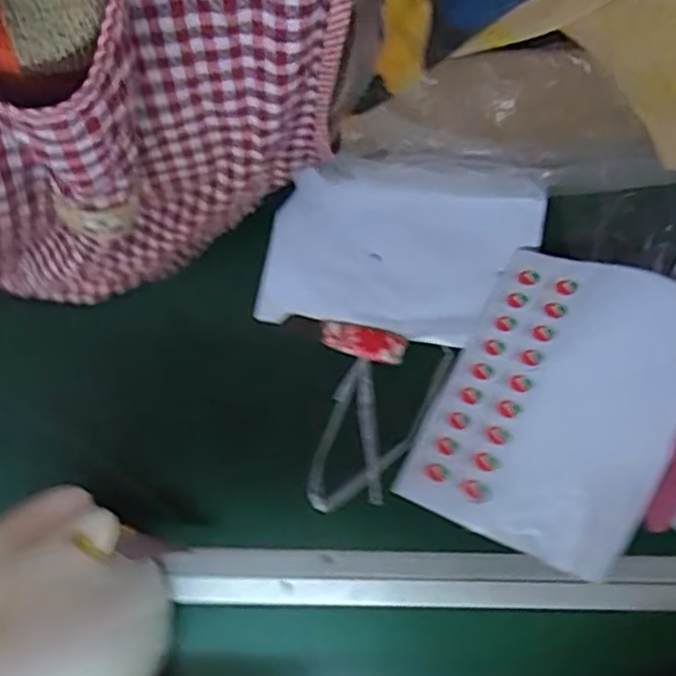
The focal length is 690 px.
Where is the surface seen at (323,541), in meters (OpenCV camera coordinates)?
(-0.011, 0.159, 0.532)

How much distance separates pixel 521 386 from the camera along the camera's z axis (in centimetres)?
53.0

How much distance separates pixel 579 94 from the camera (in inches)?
21.49

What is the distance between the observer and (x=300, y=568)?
52.5cm

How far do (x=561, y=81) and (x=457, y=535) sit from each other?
1.170ft

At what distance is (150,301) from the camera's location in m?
0.634

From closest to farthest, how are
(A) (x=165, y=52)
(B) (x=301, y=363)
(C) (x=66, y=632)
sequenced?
(A) (x=165, y=52) → (C) (x=66, y=632) → (B) (x=301, y=363)

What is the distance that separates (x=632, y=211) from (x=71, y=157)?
0.508m

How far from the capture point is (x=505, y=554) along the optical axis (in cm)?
50.0

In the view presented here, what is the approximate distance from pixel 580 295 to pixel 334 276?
0.671ft

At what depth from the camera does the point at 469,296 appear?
0.595m

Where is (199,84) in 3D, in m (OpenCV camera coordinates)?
(-0.058, -0.105, 0.297)

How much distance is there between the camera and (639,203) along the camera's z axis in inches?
23.92

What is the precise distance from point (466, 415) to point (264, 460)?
0.171 metres

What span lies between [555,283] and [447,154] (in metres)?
0.138

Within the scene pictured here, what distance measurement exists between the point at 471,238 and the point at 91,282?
31.2 centimetres

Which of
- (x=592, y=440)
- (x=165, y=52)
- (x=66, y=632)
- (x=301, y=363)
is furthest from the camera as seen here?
(x=301, y=363)

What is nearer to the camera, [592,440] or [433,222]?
[592,440]

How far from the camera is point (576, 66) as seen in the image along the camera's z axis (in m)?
0.537

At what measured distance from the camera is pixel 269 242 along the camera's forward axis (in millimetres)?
612

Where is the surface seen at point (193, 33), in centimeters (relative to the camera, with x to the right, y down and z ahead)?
(-5.5, -11.5, 27.2)

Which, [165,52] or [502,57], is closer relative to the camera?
[165,52]

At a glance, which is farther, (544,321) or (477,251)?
(477,251)
